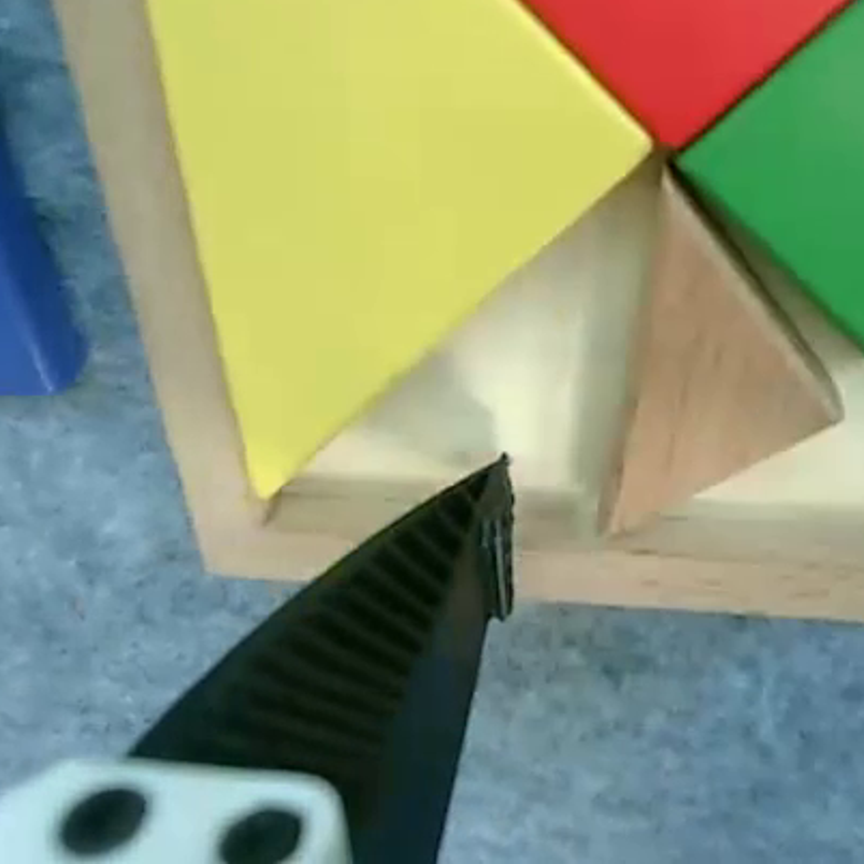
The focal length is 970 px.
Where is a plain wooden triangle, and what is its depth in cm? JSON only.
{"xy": [731, 390], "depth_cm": 10.6}
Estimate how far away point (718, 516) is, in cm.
12.5
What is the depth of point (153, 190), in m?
0.106
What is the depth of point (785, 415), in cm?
10.6
